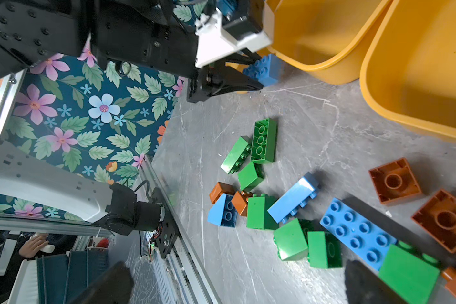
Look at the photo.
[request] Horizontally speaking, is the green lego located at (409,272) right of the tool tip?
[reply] yes
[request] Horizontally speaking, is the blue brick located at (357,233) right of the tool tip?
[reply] yes
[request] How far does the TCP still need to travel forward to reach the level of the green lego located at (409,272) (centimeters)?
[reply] about 4.3 cm
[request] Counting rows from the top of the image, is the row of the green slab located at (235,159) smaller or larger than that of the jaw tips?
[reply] smaller
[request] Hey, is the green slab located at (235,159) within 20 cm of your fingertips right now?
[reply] no
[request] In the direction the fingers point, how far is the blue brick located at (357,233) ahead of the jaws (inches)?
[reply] about 3.4 in
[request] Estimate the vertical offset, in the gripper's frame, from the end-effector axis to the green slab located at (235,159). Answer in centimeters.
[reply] down: 9.6 cm
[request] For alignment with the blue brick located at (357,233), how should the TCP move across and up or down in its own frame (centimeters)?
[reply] right: 11.9 cm / down: 7.4 cm
